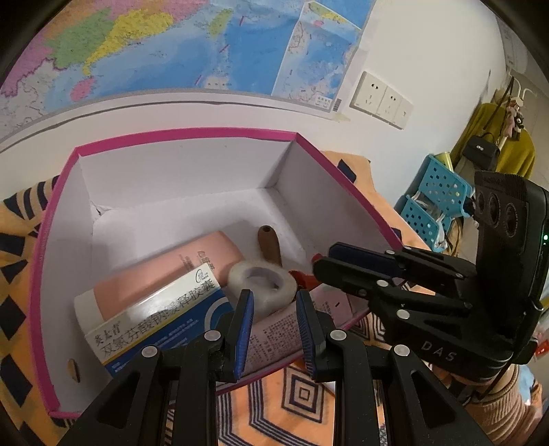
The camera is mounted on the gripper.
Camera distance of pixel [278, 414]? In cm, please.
about 14.4 centimetres
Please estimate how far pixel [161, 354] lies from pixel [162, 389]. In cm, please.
about 1.5 centimetres
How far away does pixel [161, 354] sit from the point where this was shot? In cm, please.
about 6.5 centimetres
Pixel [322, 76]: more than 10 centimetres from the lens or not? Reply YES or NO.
YES
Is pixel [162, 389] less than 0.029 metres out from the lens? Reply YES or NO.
NO
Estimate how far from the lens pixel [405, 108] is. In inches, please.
about 15.8 inches
